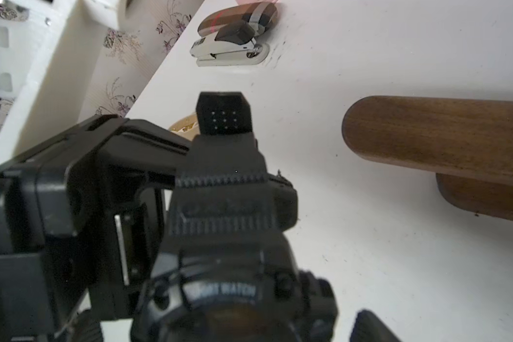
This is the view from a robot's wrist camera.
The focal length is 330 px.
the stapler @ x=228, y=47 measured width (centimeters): 6
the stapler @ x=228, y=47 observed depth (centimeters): 53
